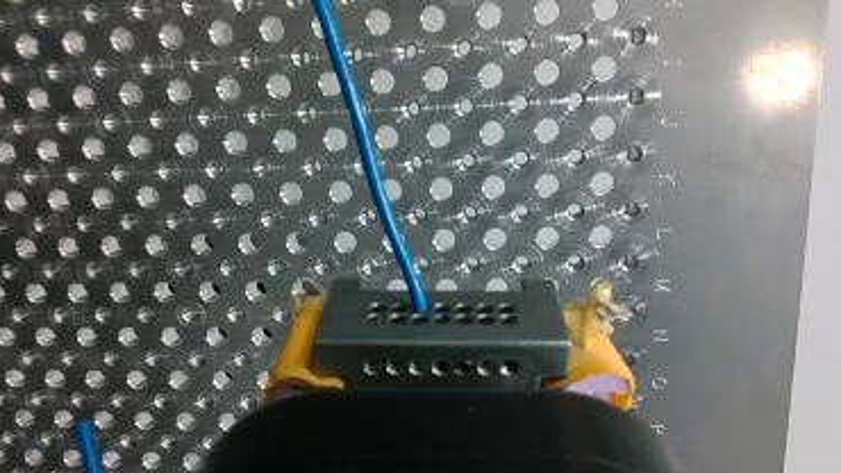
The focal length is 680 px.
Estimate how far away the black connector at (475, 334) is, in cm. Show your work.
True size ≈ 4.6 cm
Opposite edges: (317, 333), (569, 336)
Size in the image = √((569 - 317)² + (336 - 333)²) = 252 px
Depth = focal length × true size / size in the image = 680 × 4.6 / 252 = 12.4 cm
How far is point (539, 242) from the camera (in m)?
0.263
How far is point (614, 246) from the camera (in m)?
0.259
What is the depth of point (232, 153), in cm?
26.9
